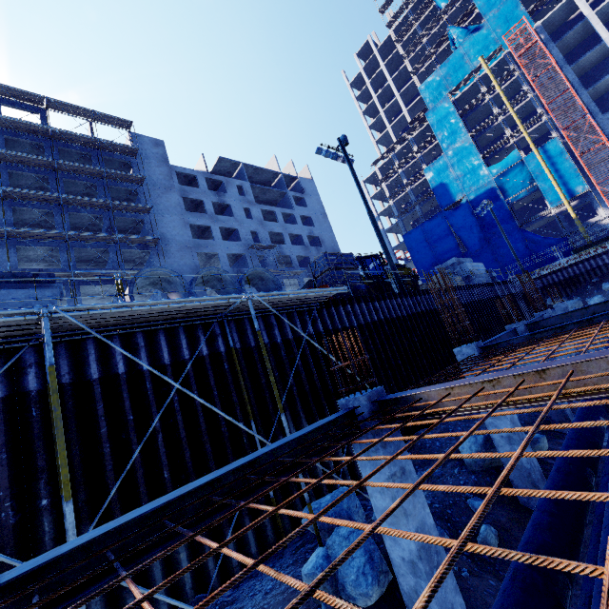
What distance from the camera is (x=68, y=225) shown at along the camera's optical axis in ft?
97.1

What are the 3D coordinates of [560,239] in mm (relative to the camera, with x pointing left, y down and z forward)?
(-33135, -8422, 39344)

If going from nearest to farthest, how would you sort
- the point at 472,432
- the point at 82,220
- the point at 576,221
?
the point at 472,432 → the point at 82,220 → the point at 576,221

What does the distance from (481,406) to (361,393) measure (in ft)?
5.83

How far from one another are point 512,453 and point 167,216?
133 feet

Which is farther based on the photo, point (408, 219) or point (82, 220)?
point (408, 219)

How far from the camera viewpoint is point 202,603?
4.51 feet

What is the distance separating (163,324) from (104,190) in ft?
109

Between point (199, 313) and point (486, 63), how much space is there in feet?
195

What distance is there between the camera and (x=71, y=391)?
626 centimetres

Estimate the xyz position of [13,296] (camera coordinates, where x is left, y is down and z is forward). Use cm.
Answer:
(846, -24, 886)

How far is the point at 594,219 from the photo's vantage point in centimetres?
3841

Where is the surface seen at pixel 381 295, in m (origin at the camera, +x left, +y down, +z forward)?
(-3.74, -0.44, 14.85)

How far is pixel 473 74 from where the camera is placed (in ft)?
160

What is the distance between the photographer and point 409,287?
69.9 feet

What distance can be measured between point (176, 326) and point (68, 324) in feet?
7.82

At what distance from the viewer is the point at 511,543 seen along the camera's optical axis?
6.95 m

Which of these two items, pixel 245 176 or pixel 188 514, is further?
pixel 245 176

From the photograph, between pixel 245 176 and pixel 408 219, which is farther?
pixel 408 219

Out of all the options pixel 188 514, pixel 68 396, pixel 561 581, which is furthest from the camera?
pixel 68 396

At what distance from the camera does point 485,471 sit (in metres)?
8.74

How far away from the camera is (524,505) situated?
25.5 feet

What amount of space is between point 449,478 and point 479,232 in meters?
46.1
